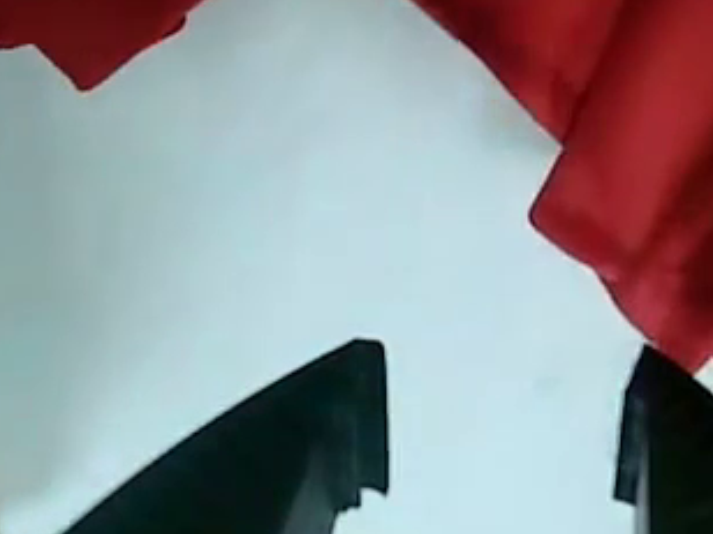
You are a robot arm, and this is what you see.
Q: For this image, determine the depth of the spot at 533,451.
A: Depth: 18.6 cm.
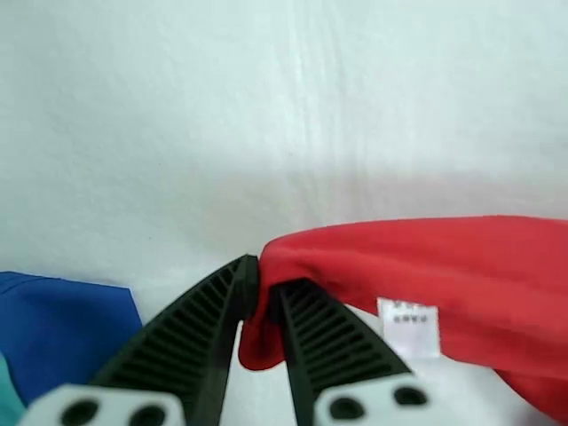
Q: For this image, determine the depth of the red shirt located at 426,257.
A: Depth: 13.3 cm.
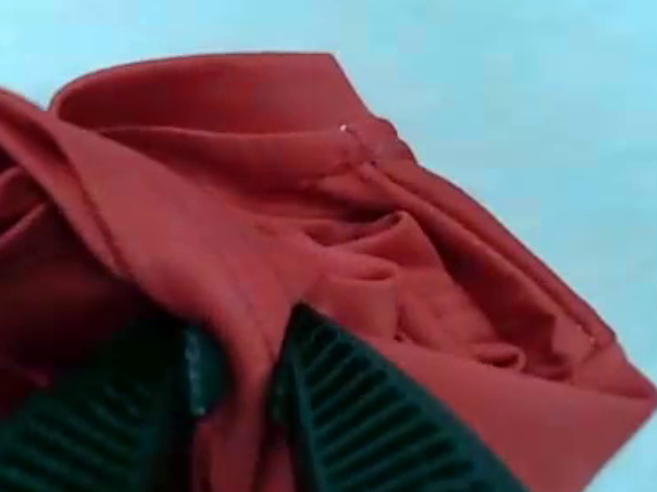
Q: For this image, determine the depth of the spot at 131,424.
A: Depth: 9.9 cm.
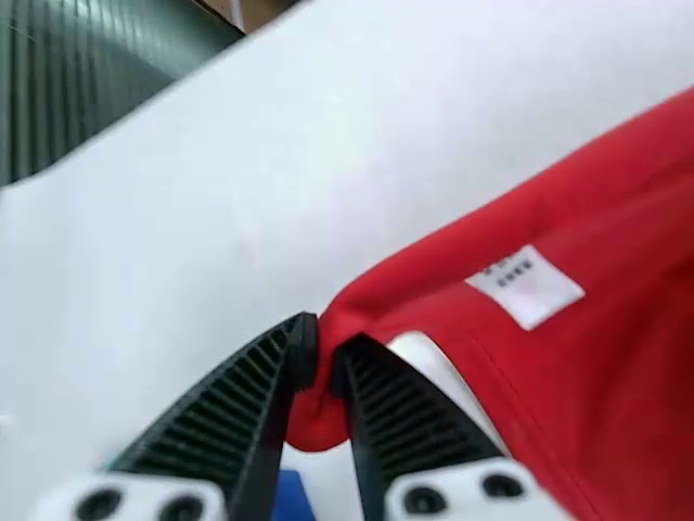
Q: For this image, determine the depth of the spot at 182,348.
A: Depth: 34.7 cm.
